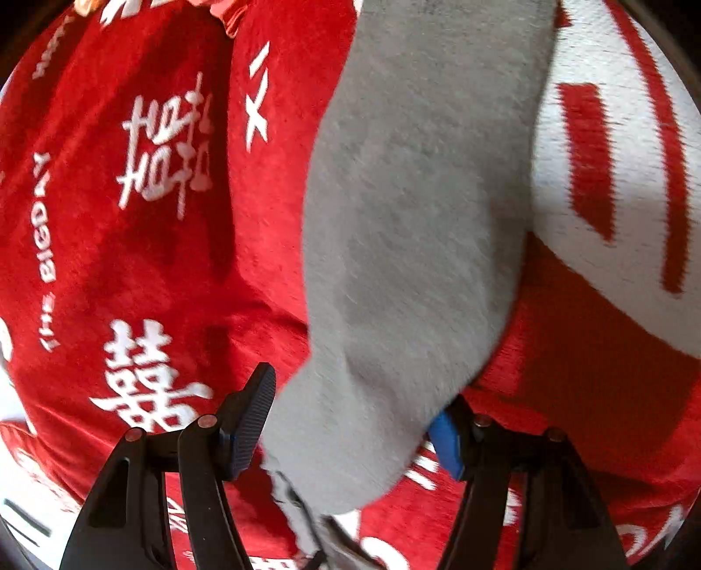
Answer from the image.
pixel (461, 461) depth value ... 6.3 centimetres
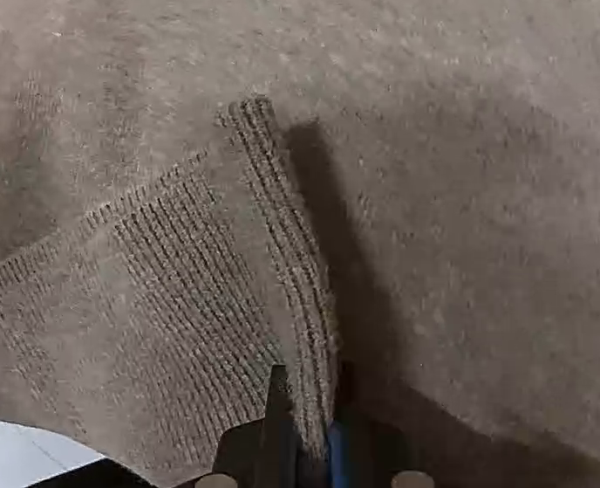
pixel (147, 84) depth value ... 15.4 centimetres
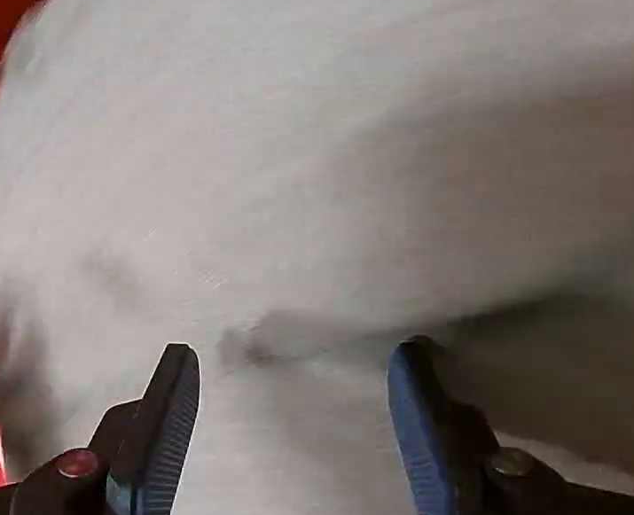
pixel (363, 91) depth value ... 13.4 centimetres
